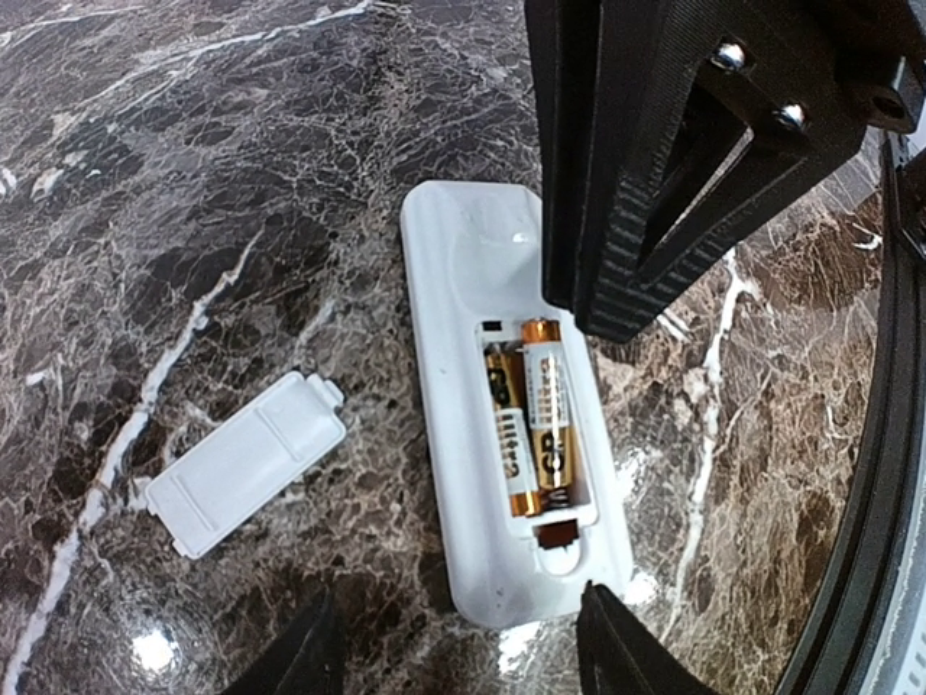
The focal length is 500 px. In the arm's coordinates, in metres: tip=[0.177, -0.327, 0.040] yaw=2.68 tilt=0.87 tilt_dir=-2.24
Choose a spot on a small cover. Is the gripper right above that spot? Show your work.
Small cover: at (287, 427)
Where the gripper would land: (434, 602)
Error right in the image: about -0.041 m
Error up in the image: about 0.045 m
Image right, in the arm's axes = (cos(yaw), sin(yaw)) = (cos(2.68), sin(2.68)) = (-0.895, 0.445)
Image up, in the arm's axes = (-sin(yaw), cos(yaw)) = (-0.445, -0.895)
Move = error right * image right + error up * image up = -0.041 * (-0.895, 0.445) + 0.045 * (-0.445, -0.895) = (0.017, -0.059) m
Goal = tip + move = (0.177, -0.327) + (0.017, -0.059) = (0.194, -0.386) m
Length of the move = sqrt(0.017^2 + (-0.059)^2) = 0.061 m
Lined up (within 0.02 m)? 0.061 >= 0.02, so no
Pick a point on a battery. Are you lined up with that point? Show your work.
Battery: at (507, 384)
Where the gripper would land: (434, 602)
Error right in the image: about 0.015 m
Error up in the image: about 0.055 m
Image right, in the arm's axes = (cos(yaw), sin(yaw)) = (cos(2.68), sin(2.68)) = (-0.895, 0.445)
Image up, in the arm's axes = (-sin(yaw), cos(yaw)) = (-0.445, -0.895)
Move = error right * image right + error up * image up = 0.015 * (-0.895, 0.445) + 0.055 * (-0.445, -0.895) = (-0.038, -0.043) m
Goal = tip + move = (0.177, -0.327) + (-0.038, -0.043) = (0.139, -0.370) m
Length of the move = sqrt((-0.038)^2 + (-0.043)^2) = 0.057 m
Lined up (within 0.02 m)? 0.057 >= 0.02, so no
